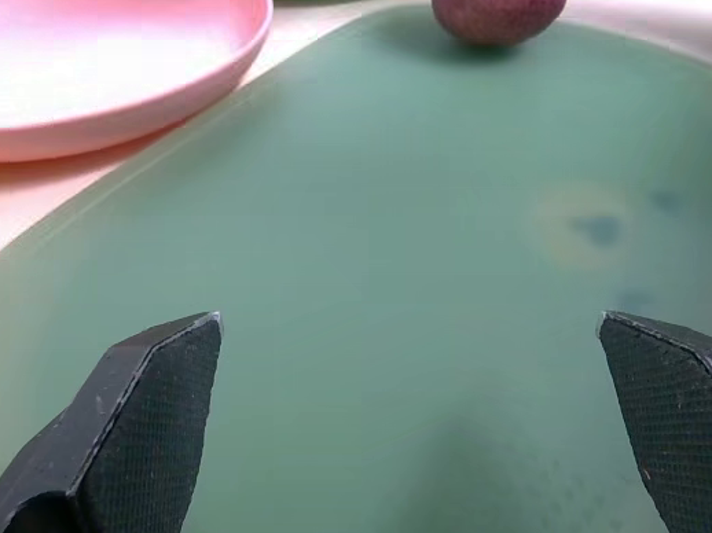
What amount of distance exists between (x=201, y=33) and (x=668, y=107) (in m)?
0.220

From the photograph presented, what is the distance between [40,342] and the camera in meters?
0.144

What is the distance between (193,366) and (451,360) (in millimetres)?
73

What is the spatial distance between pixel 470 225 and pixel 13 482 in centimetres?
14.6

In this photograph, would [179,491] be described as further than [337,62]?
No

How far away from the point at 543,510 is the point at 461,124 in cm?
15.3

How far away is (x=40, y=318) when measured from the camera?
15.0 cm

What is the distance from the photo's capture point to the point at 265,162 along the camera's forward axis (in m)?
0.203

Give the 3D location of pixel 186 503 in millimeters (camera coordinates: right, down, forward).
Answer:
(-26, 37, 82)

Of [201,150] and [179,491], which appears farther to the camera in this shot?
[201,150]

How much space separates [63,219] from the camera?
0.181 m

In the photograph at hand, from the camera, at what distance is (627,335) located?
0.090 metres

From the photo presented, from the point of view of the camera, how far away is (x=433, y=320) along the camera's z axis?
149 mm

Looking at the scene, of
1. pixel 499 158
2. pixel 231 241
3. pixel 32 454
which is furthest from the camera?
pixel 499 158

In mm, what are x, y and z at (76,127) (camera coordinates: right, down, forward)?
(-96, -48, 188)

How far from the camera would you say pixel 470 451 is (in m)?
0.123

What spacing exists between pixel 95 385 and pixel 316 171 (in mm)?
140

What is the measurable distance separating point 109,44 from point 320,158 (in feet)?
0.467

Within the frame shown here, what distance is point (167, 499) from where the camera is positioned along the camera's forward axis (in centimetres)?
7.4

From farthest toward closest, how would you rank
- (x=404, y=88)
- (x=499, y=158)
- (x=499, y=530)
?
(x=404, y=88), (x=499, y=158), (x=499, y=530)

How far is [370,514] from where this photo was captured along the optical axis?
0.112 meters

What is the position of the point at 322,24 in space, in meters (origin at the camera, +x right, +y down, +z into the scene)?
(-0.018, -0.131, 0.294)

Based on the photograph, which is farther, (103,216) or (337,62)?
(337,62)
